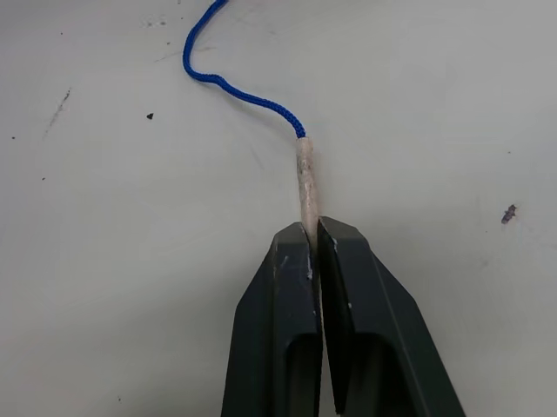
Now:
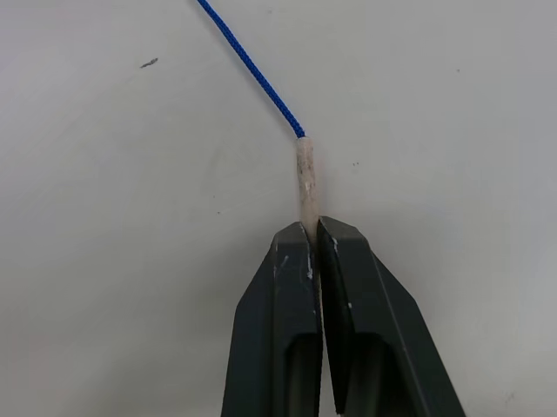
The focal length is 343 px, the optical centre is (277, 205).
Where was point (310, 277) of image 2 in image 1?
on the gripper
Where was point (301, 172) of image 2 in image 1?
moved
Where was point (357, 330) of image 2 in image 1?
on the gripper
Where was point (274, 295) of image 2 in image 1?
on the gripper
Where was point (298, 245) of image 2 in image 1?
on the gripper
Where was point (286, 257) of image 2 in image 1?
on the gripper
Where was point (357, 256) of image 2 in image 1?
on the gripper
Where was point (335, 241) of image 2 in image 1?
on the gripper
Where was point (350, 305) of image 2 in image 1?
on the gripper
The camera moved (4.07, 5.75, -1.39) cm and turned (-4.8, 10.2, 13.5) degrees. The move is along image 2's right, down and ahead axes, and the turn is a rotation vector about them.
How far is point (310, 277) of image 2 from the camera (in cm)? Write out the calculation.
In image 1: it moves with the camera, so can't triangulate
Depth by eye ≈ 6.8 cm
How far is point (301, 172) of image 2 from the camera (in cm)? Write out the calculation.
In image 1: it moved, so can't triangulate
Depth by eye ≈ 10.4 cm
